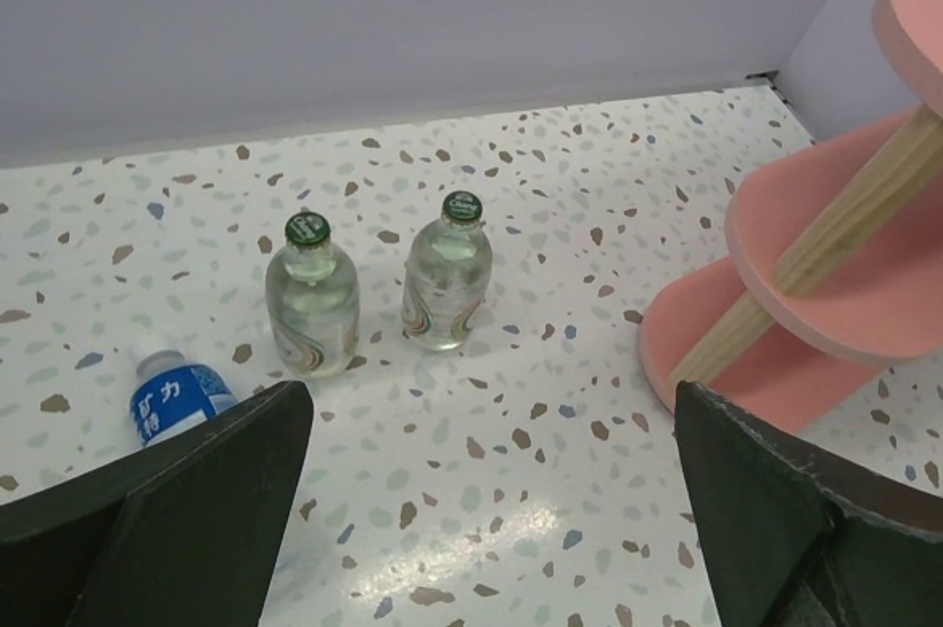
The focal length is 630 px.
How far should the hand move laterally to line up with the blue label? 21.9 centimetres to the left, more or less.
Project the fingertip-to-blue label vector onto the approach axis: how long is it? About 15.3 centimetres.
